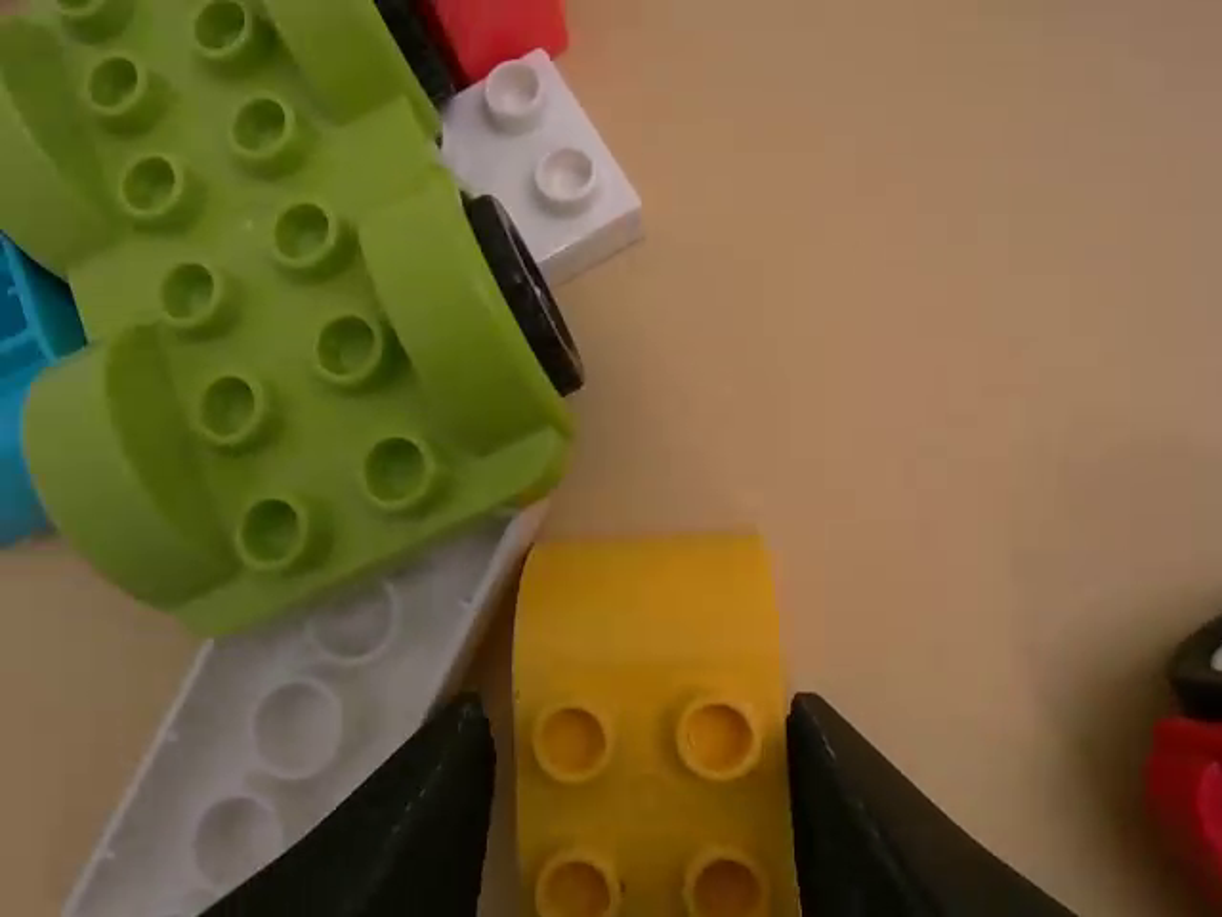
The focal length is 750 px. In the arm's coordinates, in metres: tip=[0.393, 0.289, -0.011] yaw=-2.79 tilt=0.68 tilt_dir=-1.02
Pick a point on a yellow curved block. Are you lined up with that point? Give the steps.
Yellow curved block: at (652, 633)
Going straight down, the gripper lands at: (631, 736)
Gap right in the picture: about 0.005 m
Gap up in the picture: about 0.013 m
Picture right, in the arm's axes = (cos(yaw), sin(yaw)) = (cos(-2.79), sin(-2.79)) = (-0.939, -0.344)
Picture up, in the arm's axes = (-sin(yaw), cos(yaw)) = (0.344, -0.939)
Move = gap right * picture right + gap up * picture up = 0.005 * (-0.939, -0.344) + 0.013 * (0.344, -0.939) = (0.000, -0.014) m
Goal = tip + move = (0.393, 0.289) + (0.000, -0.014) = (0.393, 0.275) m
Distance to move = sqrt(0.000^2 + (-0.014)^2) = 0.014 m
Lined up (within 0.02 m)? 0.014 < 0.02, so yes
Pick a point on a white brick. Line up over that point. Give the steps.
White brick: at (545, 169)
Going straight down, the gripper lands at: (631, 736)
Gap right in the picture: about -0.011 m
Gap up in the picture: about 0.078 m
Picture right, in the arm's axes = (cos(yaw), sin(yaw)) = (cos(-2.79), sin(-2.79)) = (-0.939, -0.344)
Picture up, in the arm's axes = (-sin(yaw), cos(yaw)) = (0.344, -0.939)
Move = gap right * picture right + gap up * picture up = -0.011 * (-0.939, -0.344) + 0.078 * (0.344, -0.939) = (0.037, -0.069) m
Goal = tip + move = (0.393, 0.289) + (0.037, -0.069) = (0.430, 0.220) m
Distance to move = sqrt(0.037^2 + (-0.069)^2) = 0.078 m
Lined up to begin with (within 0.02 m)? 0.078 >= 0.02, so no
